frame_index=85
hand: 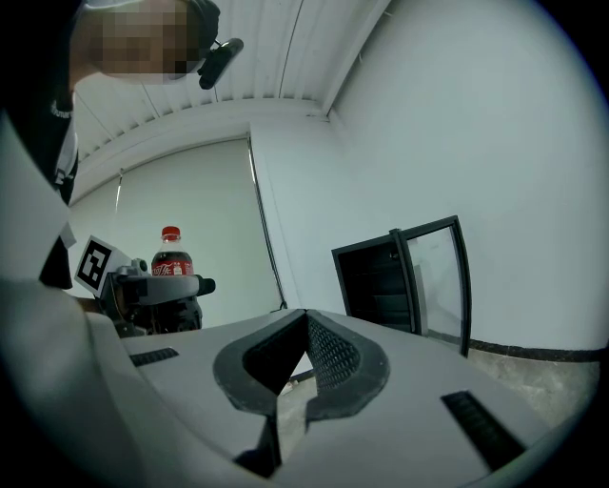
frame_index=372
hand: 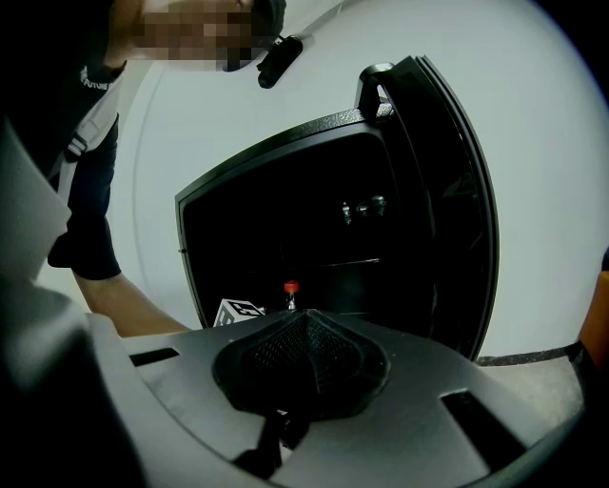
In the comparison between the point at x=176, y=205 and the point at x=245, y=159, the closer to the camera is the point at x=245, y=159.
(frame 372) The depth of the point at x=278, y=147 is 0.14 m.
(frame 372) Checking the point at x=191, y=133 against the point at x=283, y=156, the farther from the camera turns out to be the point at x=191, y=133.
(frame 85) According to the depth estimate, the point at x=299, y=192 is 1.25 m from the camera.
